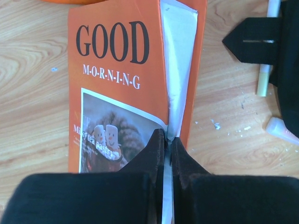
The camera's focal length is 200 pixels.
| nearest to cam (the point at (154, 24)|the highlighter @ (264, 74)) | point at (154, 24) |
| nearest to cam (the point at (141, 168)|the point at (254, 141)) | point at (141, 168) |
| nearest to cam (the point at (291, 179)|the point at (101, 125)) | point at (291, 179) |
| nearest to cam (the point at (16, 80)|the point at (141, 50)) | point at (141, 50) |
